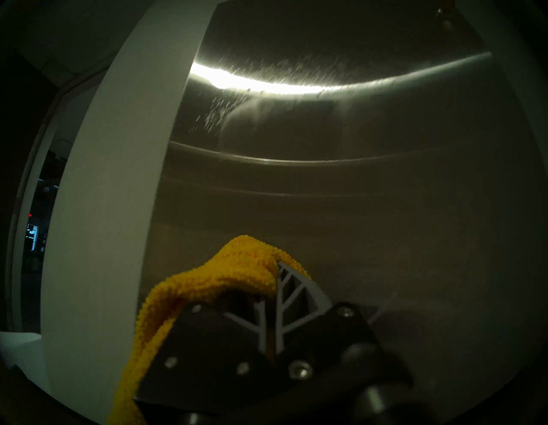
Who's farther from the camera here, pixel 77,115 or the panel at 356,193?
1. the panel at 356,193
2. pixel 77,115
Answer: 2.
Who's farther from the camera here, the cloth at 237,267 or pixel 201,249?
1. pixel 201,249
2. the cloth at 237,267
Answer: 1.
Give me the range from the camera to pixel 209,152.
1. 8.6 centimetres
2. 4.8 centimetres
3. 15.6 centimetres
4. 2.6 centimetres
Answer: 3.
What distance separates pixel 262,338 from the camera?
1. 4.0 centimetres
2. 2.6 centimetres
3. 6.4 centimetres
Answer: 3.
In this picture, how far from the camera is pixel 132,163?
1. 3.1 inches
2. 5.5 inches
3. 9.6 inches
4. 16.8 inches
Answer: 3.
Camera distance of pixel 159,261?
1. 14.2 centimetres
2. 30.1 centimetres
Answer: 1.
